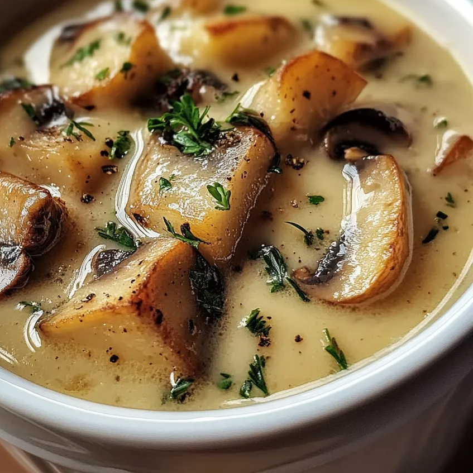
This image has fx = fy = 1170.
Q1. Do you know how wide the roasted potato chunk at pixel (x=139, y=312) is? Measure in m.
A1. Somewhere near 0.029 meters.

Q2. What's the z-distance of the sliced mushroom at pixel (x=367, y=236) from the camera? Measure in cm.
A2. 22.6 centimeters, roughly.

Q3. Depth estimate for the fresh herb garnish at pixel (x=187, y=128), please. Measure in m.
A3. Maybe 0.239 meters.

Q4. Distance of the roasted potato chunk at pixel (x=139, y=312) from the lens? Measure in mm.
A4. It's about 209 millimeters away.

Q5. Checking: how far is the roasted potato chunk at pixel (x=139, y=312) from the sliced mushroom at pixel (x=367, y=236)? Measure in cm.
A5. About 4.9 centimeters, straight-line.

